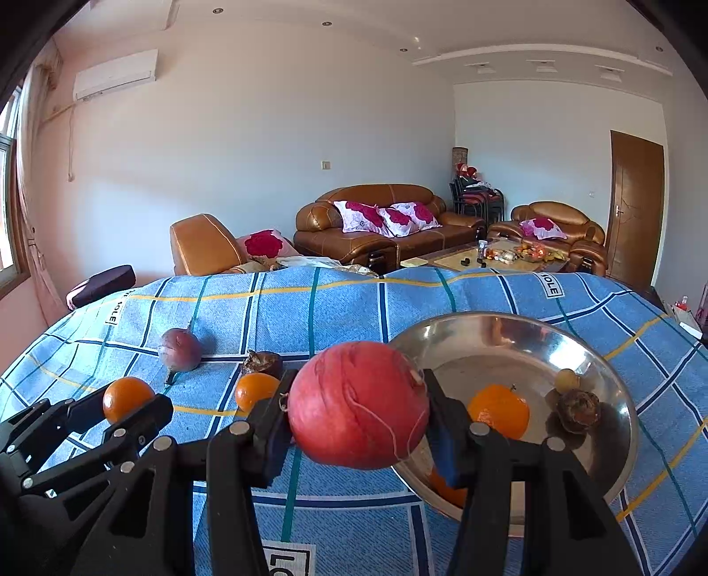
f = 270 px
Query: What's the z-distance of pixel <233, 249> from the camera, in cm?
Result: About 113.8 cm.
Query: So how far is pixel <380, 365> from pixel <291, 208>, in cm?
Result: About 270.5 cm.
Query: Going by depth from the camera, is pixel <302, 482> the nearer one relative to pixel <288, 389>? Return a boolean.
Result: False
Query: If you measured straight from pixel <164, 401> to pixel <302, 482> with a ruler, what would you get, in cm?
Result: About 10.3 cm.
Query: Checking: how far is pixel <546, 299> from my camera right now, in cm?
Result: About 28.9 cm.
Query: Give the depth of pixel <164, 401> relative to the camera. Report lengths in cm.
Result: About 12.0 cm.
